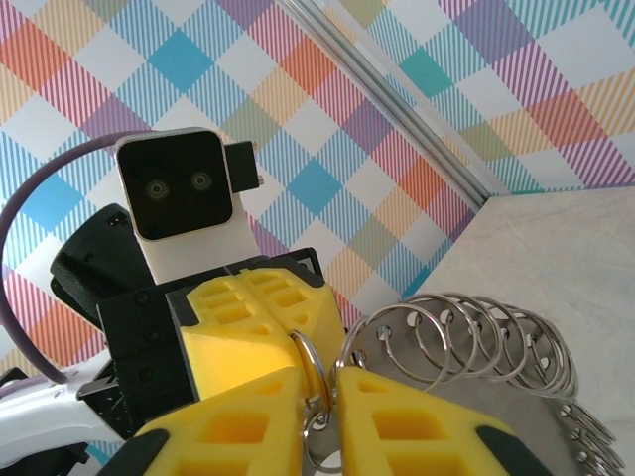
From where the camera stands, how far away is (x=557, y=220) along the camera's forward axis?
62.5 centimetres

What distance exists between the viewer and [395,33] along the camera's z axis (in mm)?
674

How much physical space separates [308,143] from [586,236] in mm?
508

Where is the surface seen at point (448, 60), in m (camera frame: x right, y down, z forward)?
(0.225, -0.295, 0.639)

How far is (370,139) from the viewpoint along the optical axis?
0.83m

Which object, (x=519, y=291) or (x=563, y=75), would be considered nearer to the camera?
(x=563, y=75)

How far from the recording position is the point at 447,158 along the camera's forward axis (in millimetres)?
850

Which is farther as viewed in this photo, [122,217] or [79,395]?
[79,395]

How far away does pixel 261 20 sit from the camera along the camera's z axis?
0.76 metres

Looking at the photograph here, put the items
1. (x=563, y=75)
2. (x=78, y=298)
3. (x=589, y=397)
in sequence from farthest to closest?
(x=563, y=75) > (x=589, y=397) > (x=78, y=298)

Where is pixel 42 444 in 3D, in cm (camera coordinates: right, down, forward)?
(-21.9, 16.6, 31.2)

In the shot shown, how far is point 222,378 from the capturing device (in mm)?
107

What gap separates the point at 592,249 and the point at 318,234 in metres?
0.47

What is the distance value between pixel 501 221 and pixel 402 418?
75.9 centimetres

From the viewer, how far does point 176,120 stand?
73.4 cm

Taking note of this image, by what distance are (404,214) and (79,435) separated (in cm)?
70.9

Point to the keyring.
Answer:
(467, 341)

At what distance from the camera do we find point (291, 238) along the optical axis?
0.80 metres
